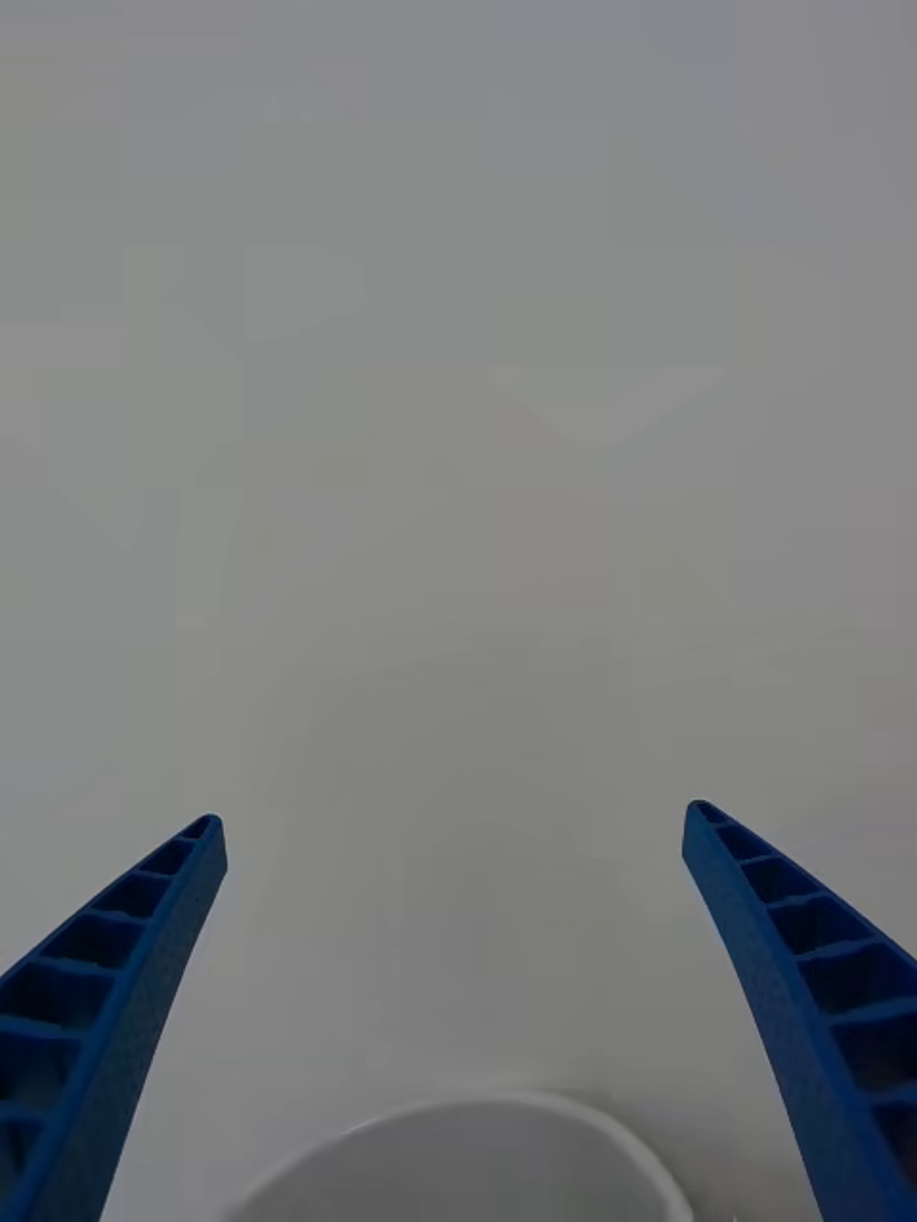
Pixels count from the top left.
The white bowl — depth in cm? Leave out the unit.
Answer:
27.8
